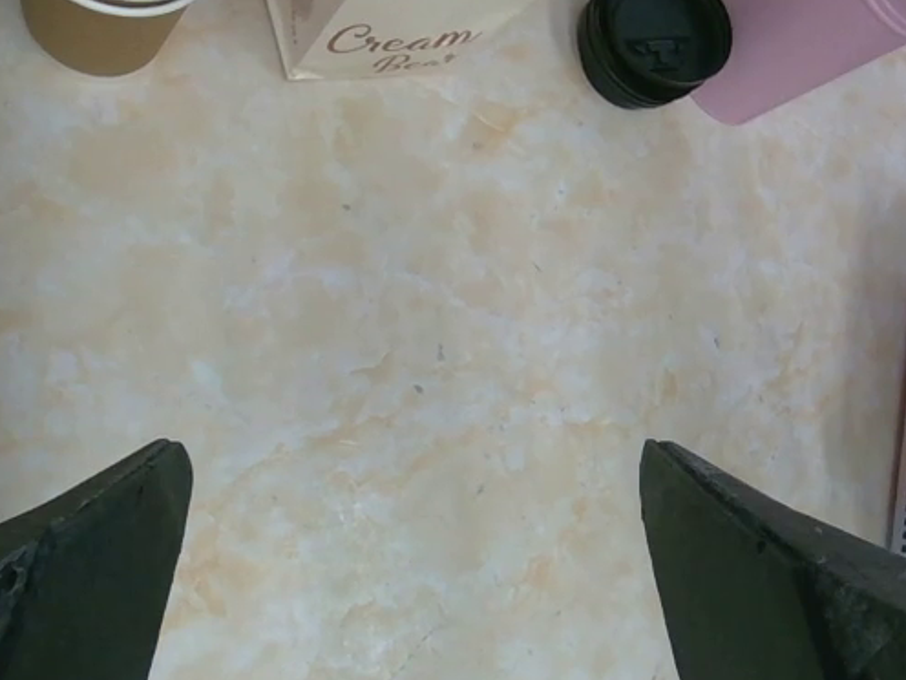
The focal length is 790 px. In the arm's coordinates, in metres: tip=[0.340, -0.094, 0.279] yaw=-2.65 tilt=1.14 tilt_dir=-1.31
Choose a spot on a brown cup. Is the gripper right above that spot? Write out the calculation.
Brown cup: at (105, 44)
Going straight down, the gripper lands at: (174, 500)
Error right in the picture ~ -0.053 m
Error up in the picture ~ 0.194 m
Picture right, in the arm's axes = (cos(yaw), sin(yaw)) = (cos(-2.65), sin(-2.65)) = (-0.882, -0.472)
Picture up, in the arm's axes = (-sin(yaw), cos(yaw)) = (0.472, -0.882)
Move = error right * picture right + error up * picture up = -0.053 * (-0.882, -0.472) + 0.194 * (0.472, -0.882) = (0.138, -0.146) m
Target = tip + move = (0.340, -0.094) + (0.138, -0.146) = (0.478, -0.240) m
Length of the move = sqrt(0.138**2 + (-0.146)**2) = 0.201 m
Lined up (within 0.02 m)? 0.201 >= 0.02, so no
